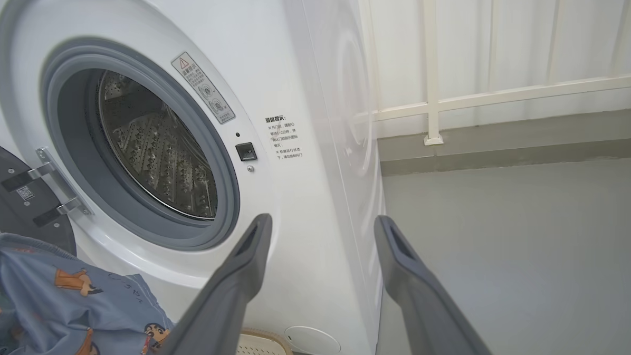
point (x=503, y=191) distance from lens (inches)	32
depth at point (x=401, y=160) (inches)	39
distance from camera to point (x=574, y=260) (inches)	22
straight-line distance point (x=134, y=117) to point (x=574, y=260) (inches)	39
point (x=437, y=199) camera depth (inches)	34
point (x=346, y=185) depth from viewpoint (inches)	13
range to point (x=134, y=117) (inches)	21
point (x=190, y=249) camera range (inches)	17
